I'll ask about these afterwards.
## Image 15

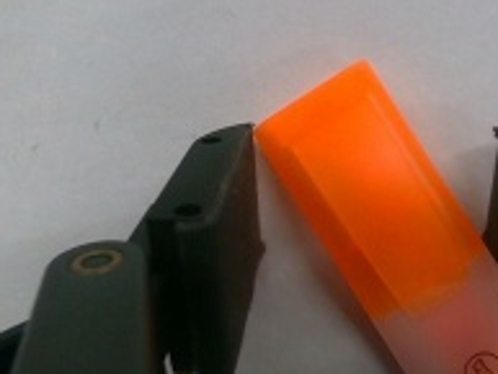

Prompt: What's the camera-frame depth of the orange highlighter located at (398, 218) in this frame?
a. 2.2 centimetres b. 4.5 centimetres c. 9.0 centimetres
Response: c

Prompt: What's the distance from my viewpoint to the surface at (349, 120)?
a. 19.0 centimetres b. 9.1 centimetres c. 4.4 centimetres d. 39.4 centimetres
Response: b

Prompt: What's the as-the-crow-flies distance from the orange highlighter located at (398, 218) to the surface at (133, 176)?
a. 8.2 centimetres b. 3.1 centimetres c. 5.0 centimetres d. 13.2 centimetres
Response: c

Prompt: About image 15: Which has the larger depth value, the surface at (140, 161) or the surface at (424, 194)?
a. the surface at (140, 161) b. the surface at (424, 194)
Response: a

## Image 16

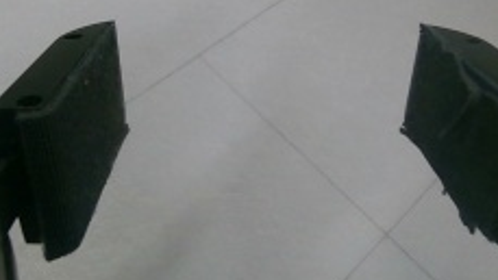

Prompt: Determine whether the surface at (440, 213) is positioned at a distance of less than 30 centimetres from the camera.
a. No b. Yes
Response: b

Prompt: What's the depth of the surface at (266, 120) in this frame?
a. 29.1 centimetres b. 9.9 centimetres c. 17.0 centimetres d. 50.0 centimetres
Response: c

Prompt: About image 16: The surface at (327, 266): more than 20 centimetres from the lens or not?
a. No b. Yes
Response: a

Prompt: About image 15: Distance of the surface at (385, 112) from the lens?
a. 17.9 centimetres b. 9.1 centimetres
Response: b

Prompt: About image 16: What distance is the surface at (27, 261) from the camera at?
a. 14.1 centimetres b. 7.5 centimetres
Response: a

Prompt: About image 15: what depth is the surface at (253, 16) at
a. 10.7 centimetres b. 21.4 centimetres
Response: a

